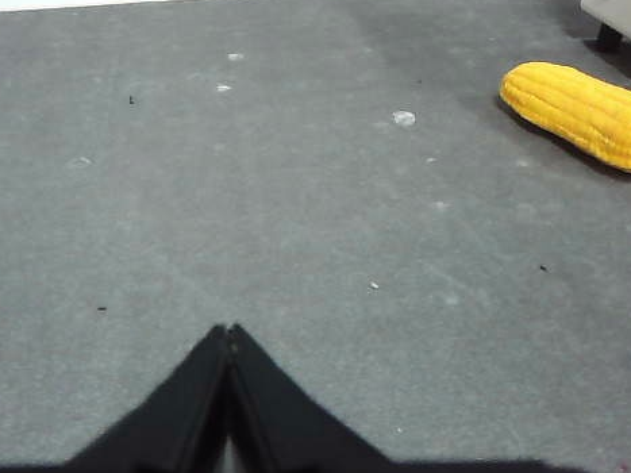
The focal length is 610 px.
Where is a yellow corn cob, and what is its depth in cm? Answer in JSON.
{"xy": [601, 118], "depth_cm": 36.2}
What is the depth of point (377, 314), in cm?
28.4
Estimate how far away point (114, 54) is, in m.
0.58
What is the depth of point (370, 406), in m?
0.24
